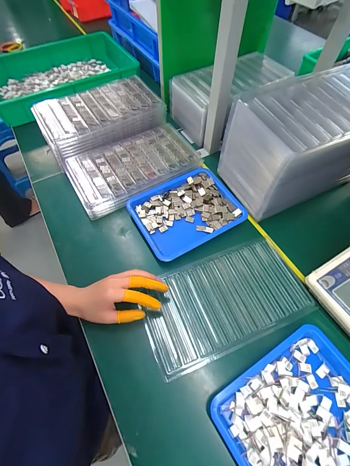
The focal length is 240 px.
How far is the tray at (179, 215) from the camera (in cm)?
52.2
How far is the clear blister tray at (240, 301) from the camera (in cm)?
43.5
